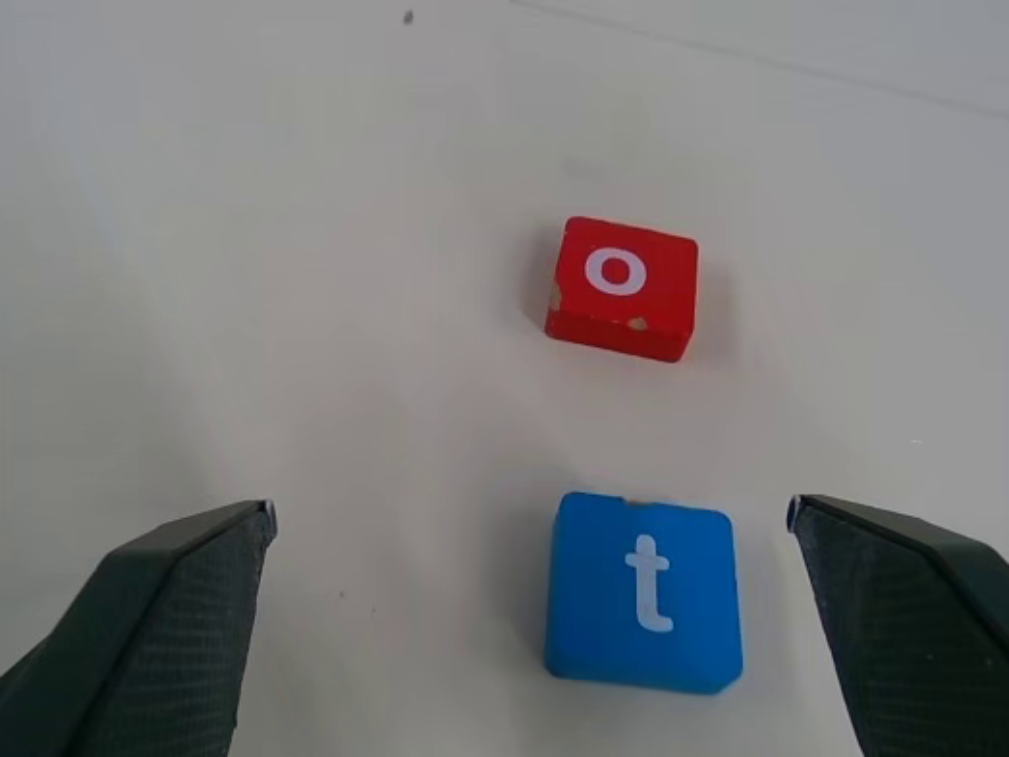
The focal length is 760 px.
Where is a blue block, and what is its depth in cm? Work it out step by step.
Position in the image: (645, 613)
Edges: (550, 582), (737, 604)
Span in the image = √((737 − 550)² + (604 − 582)²) = 188 px
Actual span ≈ 3.1 cm
Depth = focal length × actual span ÷ span in the image = 760 × 3.1 ÷ 188 = 12.5 cm
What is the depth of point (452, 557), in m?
0.136
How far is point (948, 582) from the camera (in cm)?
7.0
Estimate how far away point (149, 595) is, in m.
0.069
